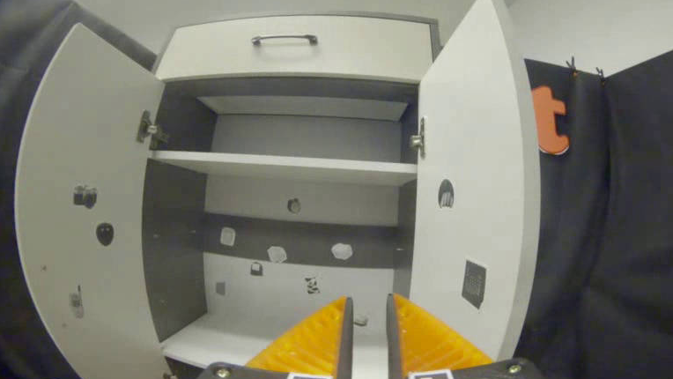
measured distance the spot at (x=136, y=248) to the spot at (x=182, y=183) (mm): 218
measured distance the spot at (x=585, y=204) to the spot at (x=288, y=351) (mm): 968
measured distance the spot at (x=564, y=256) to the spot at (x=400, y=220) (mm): 588
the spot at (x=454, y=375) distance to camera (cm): 6
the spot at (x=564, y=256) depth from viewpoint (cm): 66
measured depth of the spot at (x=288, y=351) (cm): 9
